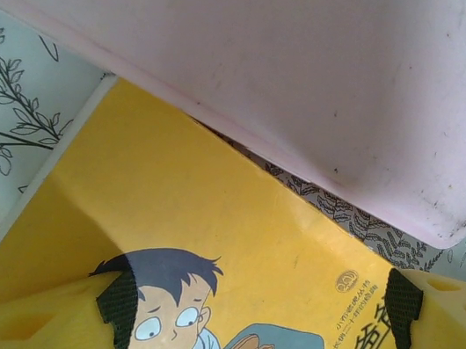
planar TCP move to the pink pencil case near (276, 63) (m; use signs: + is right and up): (+0.004, +0.056)
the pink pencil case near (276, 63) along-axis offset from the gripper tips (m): 0.023
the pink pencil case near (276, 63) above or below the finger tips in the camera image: above
